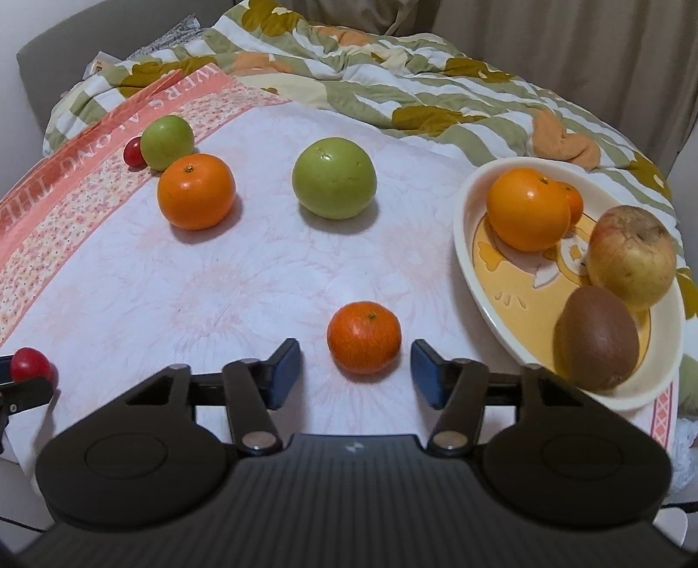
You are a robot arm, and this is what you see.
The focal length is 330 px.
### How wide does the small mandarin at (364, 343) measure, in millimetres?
36 millimetres

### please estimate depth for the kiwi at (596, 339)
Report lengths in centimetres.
13.0 centimetres

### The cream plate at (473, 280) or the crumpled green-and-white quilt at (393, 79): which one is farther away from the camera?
the crumpled green-and-white quilt

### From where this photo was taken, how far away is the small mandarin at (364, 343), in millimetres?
146 millimetres

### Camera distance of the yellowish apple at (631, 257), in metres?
0.143 metres

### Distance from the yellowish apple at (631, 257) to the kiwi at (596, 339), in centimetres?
6.3 centimetres

